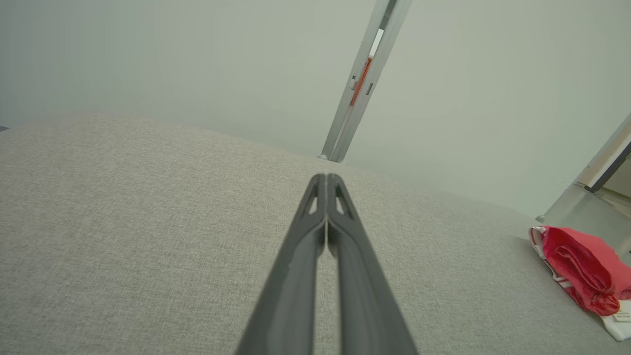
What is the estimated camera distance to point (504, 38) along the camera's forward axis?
67.4 cm

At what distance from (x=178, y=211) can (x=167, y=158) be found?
0.108 meters

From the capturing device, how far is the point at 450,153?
2.803 feet

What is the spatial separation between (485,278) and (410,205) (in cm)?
15.0

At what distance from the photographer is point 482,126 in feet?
2.651

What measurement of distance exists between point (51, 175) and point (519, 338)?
0.536 meters

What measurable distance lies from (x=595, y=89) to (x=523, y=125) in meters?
0.255

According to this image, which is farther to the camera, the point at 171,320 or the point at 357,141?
the point at 357,141

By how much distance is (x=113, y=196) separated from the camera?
257 mm

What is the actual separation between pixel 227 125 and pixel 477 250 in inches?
27.21

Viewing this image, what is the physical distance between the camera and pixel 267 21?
62.6cm

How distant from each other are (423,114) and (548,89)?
0.412 metres

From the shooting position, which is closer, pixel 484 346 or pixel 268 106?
pixel 484 346

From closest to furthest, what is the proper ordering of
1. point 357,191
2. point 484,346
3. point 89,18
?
point 484,346 < point 357,191 < point 89,18

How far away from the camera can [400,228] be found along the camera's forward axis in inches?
14.26

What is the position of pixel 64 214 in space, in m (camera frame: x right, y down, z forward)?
(-0.229, 0.034, 0.223)

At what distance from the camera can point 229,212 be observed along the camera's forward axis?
0.286 m

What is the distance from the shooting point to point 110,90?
0.680m

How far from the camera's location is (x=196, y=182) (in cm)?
31.1

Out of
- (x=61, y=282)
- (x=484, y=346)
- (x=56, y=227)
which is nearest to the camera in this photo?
(x=61, y=282)

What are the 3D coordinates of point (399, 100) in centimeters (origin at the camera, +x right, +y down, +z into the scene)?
(25.3, -23.3, 75.0)

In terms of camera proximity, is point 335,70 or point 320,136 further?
point 320,136

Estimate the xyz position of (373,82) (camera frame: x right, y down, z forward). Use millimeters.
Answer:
(169, -276, 718)
